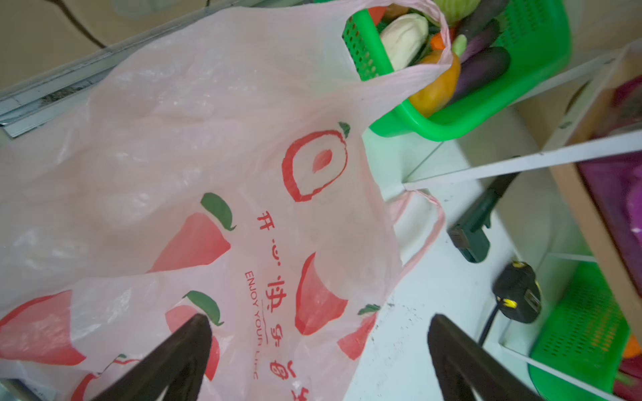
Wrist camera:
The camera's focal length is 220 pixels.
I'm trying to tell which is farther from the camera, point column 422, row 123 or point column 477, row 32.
point column 477, row 32
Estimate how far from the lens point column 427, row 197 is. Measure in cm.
about 32.3 cm
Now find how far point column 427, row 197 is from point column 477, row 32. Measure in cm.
about 23.7 cm
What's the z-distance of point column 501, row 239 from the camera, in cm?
about 37.6 cm
